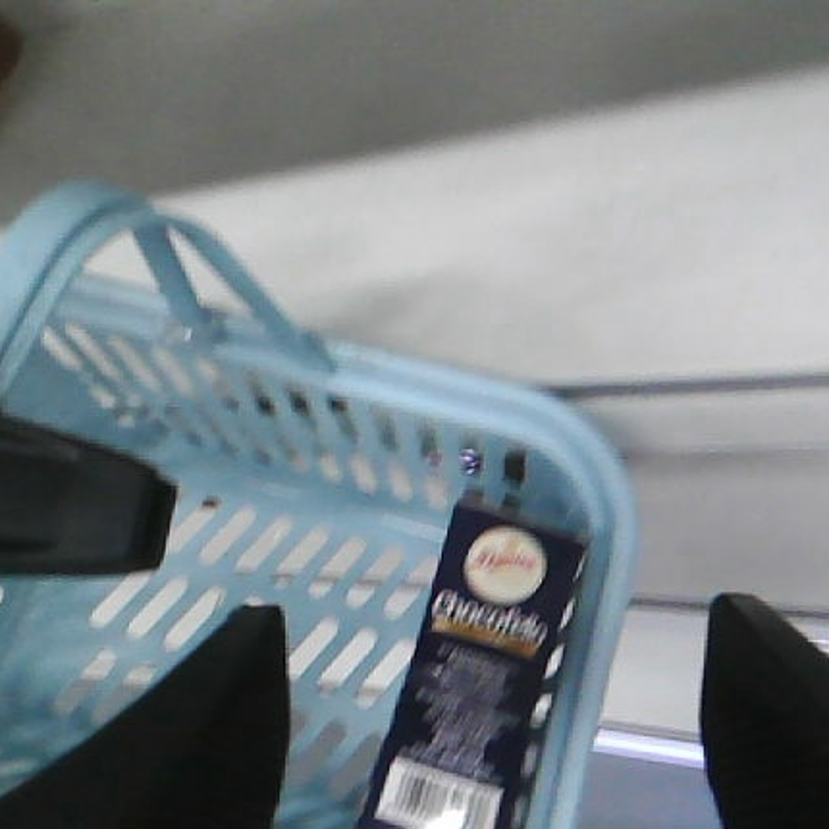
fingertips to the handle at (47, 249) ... 140 mm
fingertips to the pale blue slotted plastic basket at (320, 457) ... 293 mm
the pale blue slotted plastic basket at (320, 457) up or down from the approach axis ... down
